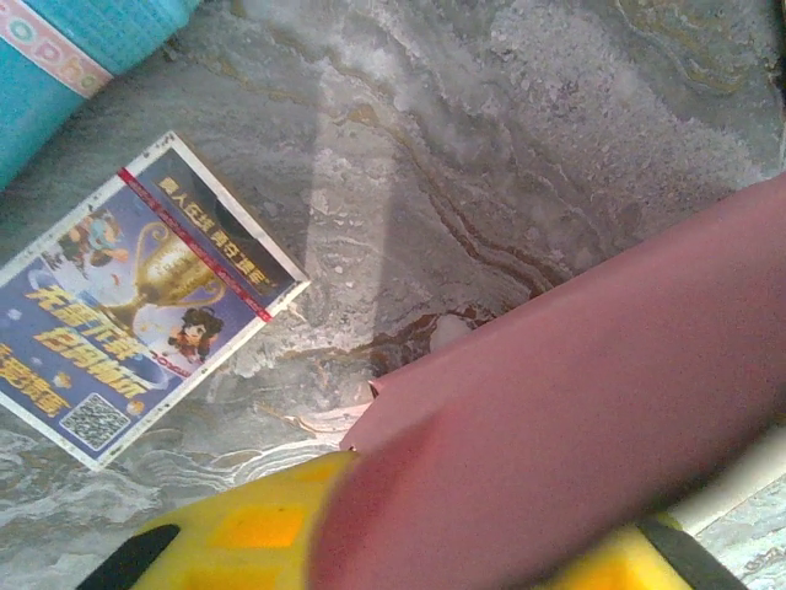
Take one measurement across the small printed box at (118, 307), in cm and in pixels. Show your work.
Real span ≈ 8.8 cm
Opposite edges: (8, 407), (237, 201)
Span in pixels = √((237 − 8)² + (407 − 201)²) = 308 px
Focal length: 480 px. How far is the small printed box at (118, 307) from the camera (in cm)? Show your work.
Depth = focal length × real span ÷ span in pixels = 480 × 8.8 ÷ 308 = 13.7 cm
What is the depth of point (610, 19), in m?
0.190
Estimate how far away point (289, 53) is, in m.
0.157
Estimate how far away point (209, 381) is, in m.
0.170
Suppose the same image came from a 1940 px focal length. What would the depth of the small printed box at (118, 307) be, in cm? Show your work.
Depth = focal length × real span ÷ span in pixels = 1940 × 8.8 ÷ 308 = 55.4 cm
